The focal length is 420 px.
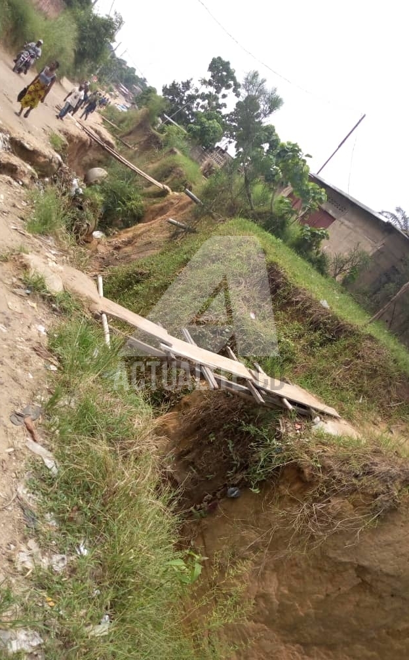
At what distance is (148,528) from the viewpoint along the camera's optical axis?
2977 millimetres

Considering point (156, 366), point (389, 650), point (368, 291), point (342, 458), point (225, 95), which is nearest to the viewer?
point (389, 650)

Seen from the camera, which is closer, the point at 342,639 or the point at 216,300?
the point at 342,639

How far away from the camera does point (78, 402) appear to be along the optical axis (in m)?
3.34

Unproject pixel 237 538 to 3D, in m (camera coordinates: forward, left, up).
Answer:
(3.95, -0.31, -1.97)

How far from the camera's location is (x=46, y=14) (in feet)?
46.2

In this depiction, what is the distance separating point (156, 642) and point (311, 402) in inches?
115

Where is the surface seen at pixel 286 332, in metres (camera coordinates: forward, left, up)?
(6.93, -1.35, -0.05)

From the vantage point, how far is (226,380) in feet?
14.3

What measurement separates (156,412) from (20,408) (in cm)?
252

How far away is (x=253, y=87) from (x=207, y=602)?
38.7ft

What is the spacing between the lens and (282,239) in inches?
429

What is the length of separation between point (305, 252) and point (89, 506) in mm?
9843

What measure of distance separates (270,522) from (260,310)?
403 centimetres

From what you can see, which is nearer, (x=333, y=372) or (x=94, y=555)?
(x=94, y=555)

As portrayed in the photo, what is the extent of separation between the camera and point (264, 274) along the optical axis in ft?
25.6

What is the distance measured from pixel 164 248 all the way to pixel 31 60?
17.5 ft

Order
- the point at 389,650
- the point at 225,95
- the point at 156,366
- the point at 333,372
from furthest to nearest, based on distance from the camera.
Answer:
the point at 225,95 → the point at 333,372 → the point at 156,366 → the point at 389,650

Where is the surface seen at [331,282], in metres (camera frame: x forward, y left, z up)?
(11.35, -3.47, 1.29)

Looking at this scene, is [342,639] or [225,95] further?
[225,95]

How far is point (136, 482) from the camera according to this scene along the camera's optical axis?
3109 mm

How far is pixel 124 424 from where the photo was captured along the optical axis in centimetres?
348

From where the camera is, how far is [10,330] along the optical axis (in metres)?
3.49
